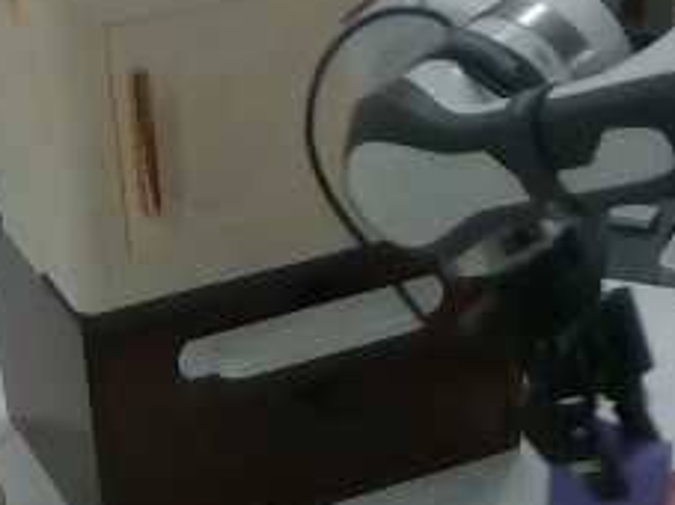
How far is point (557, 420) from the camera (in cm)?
111.5
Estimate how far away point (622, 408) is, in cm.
119.1
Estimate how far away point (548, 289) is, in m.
1.10
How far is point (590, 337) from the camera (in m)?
1.15
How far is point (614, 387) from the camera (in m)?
1.19
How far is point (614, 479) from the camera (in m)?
1.16
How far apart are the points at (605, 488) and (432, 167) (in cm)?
31.1
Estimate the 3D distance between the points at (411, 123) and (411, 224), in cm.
5.6
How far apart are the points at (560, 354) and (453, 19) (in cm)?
22.9
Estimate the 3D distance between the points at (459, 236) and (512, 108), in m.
0.09
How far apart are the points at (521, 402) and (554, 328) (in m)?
0.05
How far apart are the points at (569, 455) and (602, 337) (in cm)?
8.0
